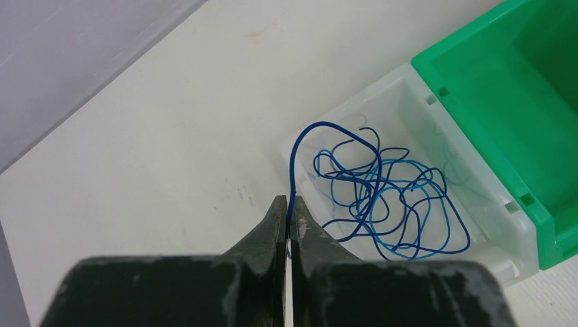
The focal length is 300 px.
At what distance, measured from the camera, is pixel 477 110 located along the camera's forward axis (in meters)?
0.271

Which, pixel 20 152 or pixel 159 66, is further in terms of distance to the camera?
pixel 20 152

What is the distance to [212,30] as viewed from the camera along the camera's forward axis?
1.216 feet

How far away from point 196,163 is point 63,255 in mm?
221

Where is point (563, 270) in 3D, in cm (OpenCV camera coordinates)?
(21.9, 8.6, 23.7)

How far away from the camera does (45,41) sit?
13.30 inches

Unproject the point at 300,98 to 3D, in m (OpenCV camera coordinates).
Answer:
(0.008, -0.073, 0.323)

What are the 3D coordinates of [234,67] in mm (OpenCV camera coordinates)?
(-71, -116, 353)

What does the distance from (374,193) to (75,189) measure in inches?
15.10

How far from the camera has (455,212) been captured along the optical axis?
26.0 centimetres

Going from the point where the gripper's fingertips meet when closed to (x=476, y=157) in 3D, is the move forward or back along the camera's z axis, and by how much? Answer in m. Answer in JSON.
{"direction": "forward", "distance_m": 0.048}

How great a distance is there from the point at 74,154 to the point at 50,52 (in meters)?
0.130

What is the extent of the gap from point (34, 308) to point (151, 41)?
0.380 metres

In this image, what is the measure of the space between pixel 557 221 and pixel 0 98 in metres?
0.596

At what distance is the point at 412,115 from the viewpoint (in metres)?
0.241

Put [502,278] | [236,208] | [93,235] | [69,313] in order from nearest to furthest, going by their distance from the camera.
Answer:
1. [69,313]
2. [502,278]
3. [236,208]
4. [93,235]

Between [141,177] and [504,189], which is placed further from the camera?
[141,177]

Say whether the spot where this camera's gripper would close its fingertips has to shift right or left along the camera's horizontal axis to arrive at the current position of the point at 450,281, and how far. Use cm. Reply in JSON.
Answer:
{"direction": "right", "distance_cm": 1.9}

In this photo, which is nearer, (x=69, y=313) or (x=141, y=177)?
(x=69, y=313)

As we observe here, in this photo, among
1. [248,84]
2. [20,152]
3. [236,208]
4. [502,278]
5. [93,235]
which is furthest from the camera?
[20,152]

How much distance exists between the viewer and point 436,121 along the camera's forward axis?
0.208 meters

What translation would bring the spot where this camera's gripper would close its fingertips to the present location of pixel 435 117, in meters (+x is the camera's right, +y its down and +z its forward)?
(0.103, -0.052, 0.060)

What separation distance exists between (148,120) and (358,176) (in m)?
0.272

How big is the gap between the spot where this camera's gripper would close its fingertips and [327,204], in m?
0.147

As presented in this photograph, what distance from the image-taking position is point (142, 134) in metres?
0.373

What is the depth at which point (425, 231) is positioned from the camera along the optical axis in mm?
264

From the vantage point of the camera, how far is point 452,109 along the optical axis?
0.206m
